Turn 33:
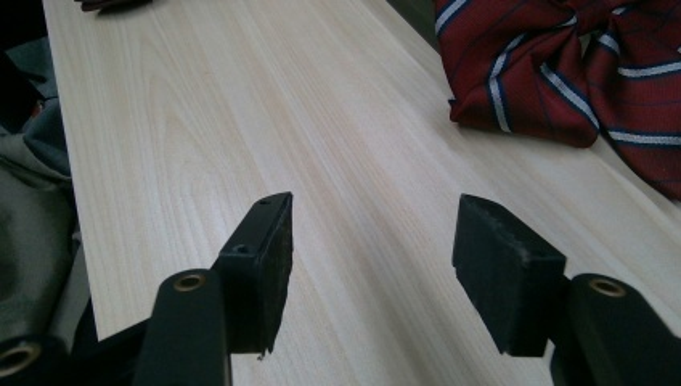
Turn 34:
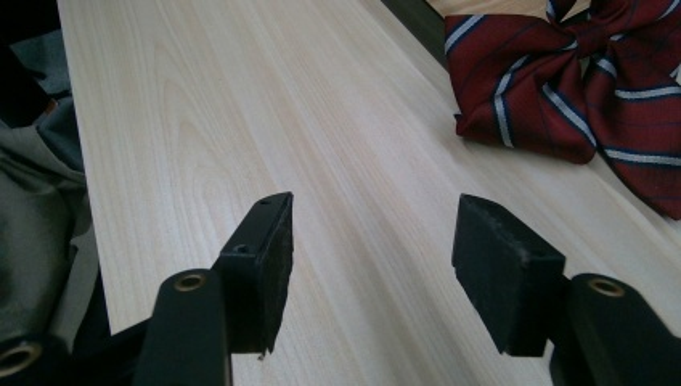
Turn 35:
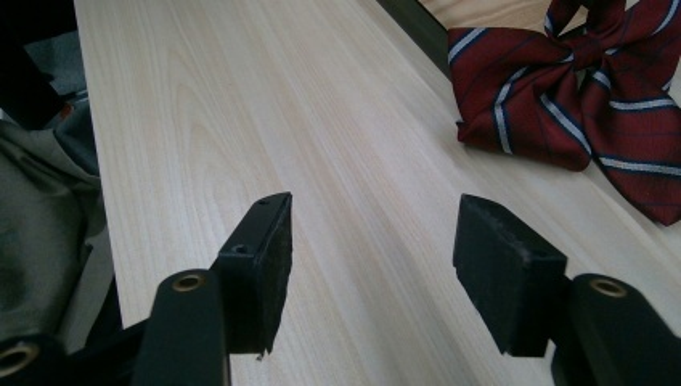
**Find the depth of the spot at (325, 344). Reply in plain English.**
Looks like 0.167 meters.

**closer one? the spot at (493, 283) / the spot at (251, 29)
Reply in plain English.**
It looks like the spot at (493, 283) is nearer.

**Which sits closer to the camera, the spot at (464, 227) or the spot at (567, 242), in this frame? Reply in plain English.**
The spot at (464, 227), by the look of it.

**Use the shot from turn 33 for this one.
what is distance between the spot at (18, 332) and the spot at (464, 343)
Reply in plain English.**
Looks like 0.276 meters.

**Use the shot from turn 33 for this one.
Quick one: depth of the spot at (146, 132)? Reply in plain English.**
That's 0.219 meters.

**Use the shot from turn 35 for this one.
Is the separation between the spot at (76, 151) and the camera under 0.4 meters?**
yes

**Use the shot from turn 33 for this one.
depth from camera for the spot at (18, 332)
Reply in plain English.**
I'd estimate 0.227 meters.

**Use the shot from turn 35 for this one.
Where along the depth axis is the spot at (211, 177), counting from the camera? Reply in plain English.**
The spot at (211, 177) sits about 0.216 meters away.

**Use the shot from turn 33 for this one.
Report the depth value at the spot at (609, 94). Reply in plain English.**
Looks like 0.161 meters.

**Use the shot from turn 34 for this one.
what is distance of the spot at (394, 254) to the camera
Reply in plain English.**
Maybe 0.172 meters.

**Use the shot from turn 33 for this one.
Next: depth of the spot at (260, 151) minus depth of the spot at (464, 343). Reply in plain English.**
About 0.054 meters further away.

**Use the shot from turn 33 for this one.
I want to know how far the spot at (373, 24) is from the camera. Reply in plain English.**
The camera is 0.221 meters from the spot at (373, 24).

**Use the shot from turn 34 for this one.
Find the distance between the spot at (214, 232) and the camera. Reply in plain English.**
0.191 meters from the camera.

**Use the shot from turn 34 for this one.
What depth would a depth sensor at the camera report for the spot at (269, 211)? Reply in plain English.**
Looks like 0.091 meters.

